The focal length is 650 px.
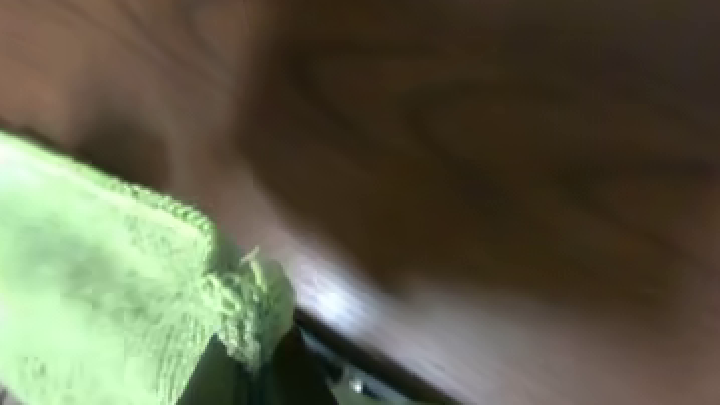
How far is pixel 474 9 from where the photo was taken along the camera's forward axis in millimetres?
418

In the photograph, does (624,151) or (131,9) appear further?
(131,9)

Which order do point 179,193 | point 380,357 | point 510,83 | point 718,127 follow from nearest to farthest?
point 718,127, point 510,83, point 380,357, point 179,193

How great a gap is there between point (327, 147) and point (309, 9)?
0.329 ft

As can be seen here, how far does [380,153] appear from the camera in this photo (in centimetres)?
44.3

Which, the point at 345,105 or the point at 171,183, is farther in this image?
the point at 171,183

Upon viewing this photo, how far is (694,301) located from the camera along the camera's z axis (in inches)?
15.18

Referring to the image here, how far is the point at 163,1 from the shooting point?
0.50 meters

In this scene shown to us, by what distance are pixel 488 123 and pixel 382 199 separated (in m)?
0.08

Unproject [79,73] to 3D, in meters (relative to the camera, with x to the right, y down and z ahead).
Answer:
(-0.246, -0.113, 0.534)

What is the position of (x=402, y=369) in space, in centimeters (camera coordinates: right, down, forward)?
(2.5, 10.7, 44.3)

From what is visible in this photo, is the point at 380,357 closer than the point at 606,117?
No

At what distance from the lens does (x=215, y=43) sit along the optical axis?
48.5 centimetres

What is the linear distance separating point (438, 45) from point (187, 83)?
197mm

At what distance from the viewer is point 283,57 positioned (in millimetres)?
465

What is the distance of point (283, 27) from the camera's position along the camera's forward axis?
46.4cm

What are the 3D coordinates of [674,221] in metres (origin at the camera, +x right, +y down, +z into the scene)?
(0.167, 0.009, 0.387)

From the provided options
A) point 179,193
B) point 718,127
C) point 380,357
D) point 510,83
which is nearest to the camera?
point 718,127

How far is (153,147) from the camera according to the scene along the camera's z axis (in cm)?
50.7

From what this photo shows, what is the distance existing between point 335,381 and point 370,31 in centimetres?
23.4

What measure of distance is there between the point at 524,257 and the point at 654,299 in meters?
0.07

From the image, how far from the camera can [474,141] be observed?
42.2 cm

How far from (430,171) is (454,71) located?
2.58 inches
